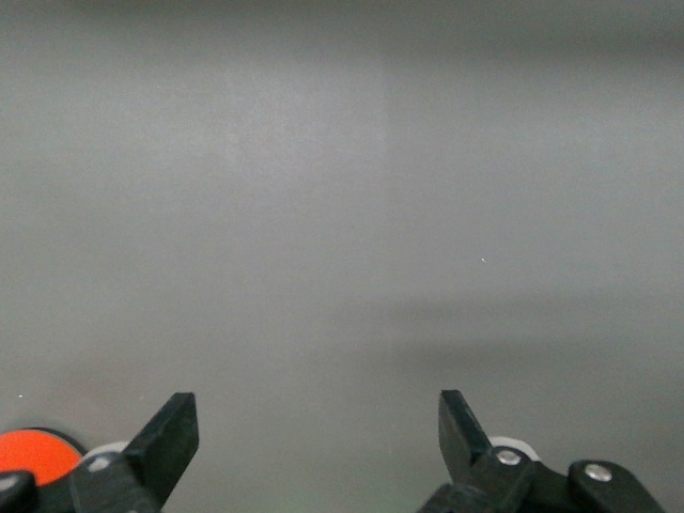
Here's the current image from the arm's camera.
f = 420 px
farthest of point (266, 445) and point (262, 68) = point (266, 445)
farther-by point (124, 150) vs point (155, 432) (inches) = 18
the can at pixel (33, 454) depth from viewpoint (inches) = 24
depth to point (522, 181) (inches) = 23
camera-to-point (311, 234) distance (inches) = 23
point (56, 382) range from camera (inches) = 24
